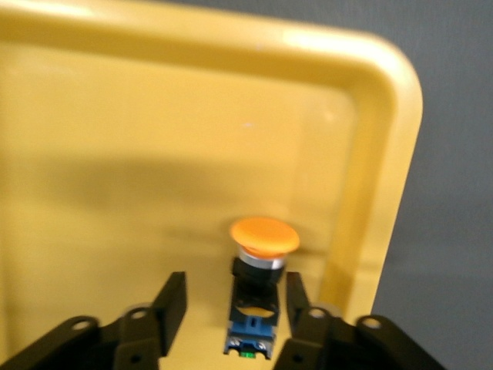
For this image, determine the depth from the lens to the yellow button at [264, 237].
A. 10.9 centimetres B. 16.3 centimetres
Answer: B.
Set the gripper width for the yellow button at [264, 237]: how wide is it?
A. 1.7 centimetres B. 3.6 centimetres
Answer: B.
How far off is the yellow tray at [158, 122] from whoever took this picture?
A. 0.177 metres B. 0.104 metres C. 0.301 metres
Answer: A.
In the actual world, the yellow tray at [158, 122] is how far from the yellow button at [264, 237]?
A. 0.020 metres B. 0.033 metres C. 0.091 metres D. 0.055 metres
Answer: C.
